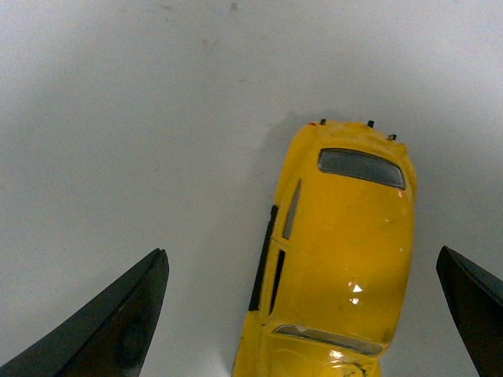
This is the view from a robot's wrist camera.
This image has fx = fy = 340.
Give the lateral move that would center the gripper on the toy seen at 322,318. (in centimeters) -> right 0.5
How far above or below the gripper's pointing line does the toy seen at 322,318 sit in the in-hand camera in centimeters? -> down 0.3
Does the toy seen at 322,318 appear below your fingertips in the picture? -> yes
